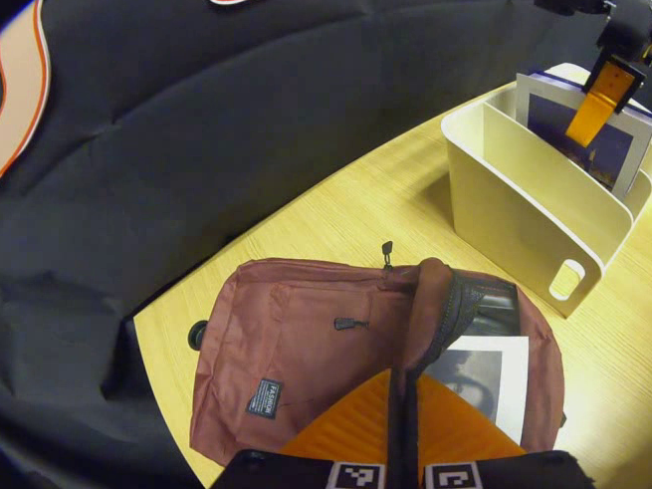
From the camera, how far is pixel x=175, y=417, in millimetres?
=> 386 millimetres
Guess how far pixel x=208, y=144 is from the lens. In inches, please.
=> 14.5 inches
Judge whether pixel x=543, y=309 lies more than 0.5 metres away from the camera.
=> no
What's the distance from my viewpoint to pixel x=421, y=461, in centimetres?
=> 6.8 centimetres
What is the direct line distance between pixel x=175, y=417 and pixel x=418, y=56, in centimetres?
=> 74.8 centimetres
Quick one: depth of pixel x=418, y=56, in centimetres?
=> 41.6 centimetres
